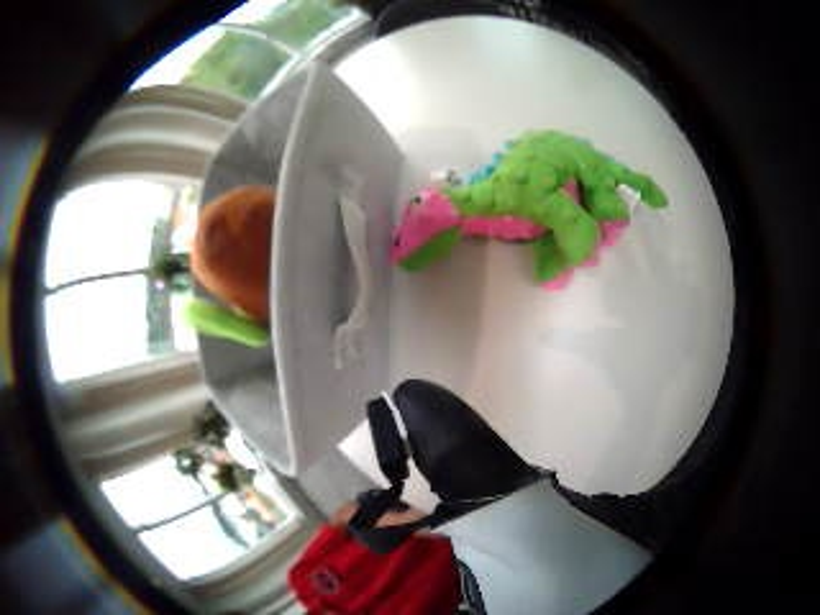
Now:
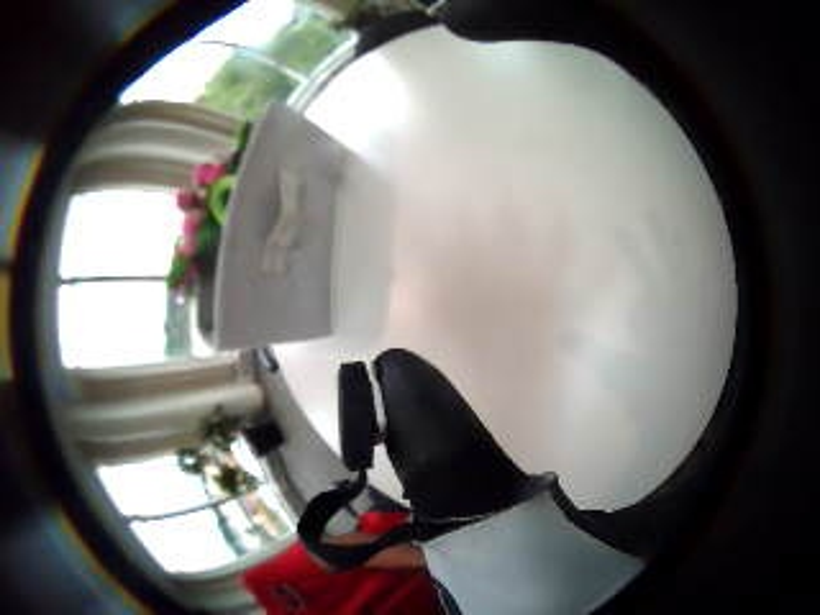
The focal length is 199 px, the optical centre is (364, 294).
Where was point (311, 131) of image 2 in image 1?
[379, 143]
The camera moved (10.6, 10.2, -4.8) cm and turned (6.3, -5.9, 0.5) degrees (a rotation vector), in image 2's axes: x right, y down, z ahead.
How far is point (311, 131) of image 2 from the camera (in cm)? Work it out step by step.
Match in image 1: (379, 143)
Lens distortion: too large to triangulate
Depth: about 22.6 cm
